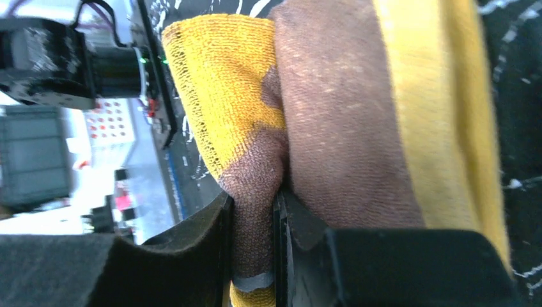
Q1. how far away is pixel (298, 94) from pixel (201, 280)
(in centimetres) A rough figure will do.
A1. 8 centimetres

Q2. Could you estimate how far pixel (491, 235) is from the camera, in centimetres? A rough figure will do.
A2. 7 centimetres

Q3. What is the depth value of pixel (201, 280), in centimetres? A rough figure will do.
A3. 7 centimetres

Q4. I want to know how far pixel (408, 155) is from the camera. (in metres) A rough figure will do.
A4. 0.08 metres

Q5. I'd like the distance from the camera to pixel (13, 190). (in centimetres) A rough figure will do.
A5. 194 centimetres

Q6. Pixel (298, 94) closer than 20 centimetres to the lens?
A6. yes

